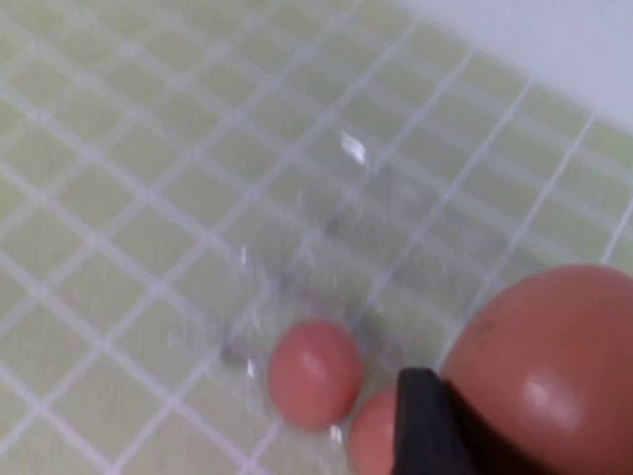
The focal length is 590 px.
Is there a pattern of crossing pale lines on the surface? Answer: Yes, a grid pattern.
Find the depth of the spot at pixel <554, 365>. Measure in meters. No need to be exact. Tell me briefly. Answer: 0.09 m, roughly.
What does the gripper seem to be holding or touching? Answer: Apparently a smooth, rounded reddish object.
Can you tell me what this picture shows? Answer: A blurry close-up shows smooth, rounded reddish objects and a black gripper part near what looks like something clear and shiny, over a greenish surface with a grid of pale lines.
